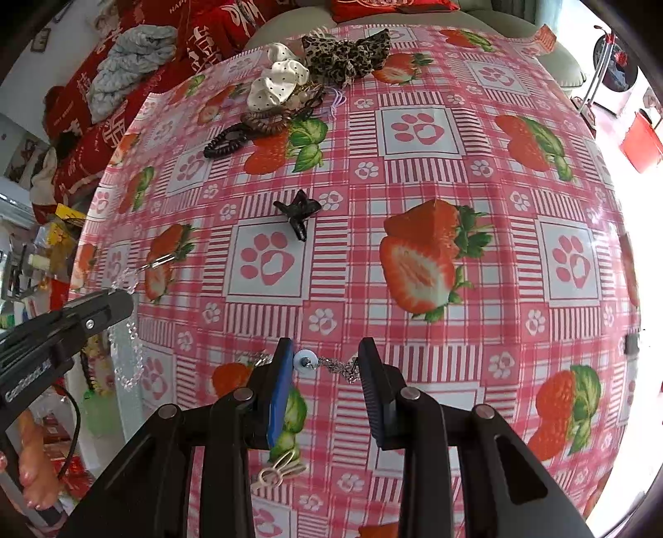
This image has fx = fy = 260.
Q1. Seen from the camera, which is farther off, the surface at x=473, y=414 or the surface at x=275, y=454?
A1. The surface at x=275, y=454

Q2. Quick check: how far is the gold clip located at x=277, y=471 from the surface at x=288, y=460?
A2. 0.015m

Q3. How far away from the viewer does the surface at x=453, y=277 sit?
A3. 0.159m

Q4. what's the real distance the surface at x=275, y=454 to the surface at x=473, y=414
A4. 0.162m

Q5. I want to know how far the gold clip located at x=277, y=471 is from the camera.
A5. 0.155m

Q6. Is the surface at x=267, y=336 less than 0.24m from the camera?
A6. Yes

